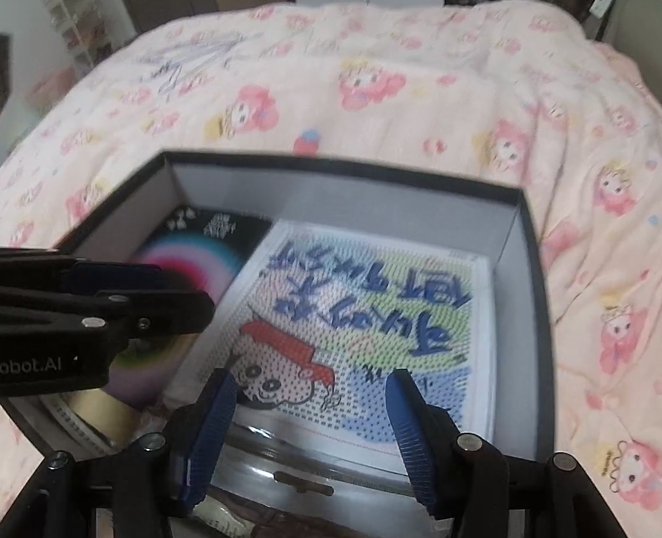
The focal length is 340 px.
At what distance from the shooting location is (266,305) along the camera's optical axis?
210 millimetres

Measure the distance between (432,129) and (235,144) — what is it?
0.709 feet

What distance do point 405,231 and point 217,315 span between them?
142 mm

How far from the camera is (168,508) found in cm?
5.6

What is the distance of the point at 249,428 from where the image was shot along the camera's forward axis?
0.498 ft

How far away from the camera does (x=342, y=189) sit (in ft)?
0.774

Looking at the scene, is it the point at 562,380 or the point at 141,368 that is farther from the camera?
the point at 562,380

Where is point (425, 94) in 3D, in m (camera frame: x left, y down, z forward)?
(-0.112, -0.202, 0.351)

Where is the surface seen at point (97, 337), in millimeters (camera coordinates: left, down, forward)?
(79, 23, 96)

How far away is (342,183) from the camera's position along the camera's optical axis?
0.232 m

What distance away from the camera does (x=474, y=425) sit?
148 mm

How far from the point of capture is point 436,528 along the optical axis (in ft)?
0.388

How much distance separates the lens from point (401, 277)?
0.223m

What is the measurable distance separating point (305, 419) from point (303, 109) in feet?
1.069

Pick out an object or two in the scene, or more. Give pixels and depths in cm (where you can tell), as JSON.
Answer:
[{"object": "black Smart Devil package", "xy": [198, 250], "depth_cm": 25.2}, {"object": "pink cartoon blanket", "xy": [426, 88], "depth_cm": 35.4}, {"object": "black box", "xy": [532, 261], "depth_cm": 16.3}, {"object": "shelf", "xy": [75, 17]}, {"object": "dotted cartoon picture kit", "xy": [370, 316], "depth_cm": 20.1}]

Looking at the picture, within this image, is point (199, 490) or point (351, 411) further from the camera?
point (351, 411)

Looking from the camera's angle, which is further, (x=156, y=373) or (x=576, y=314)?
(x=576, y=314)

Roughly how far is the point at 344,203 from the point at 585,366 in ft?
0.911
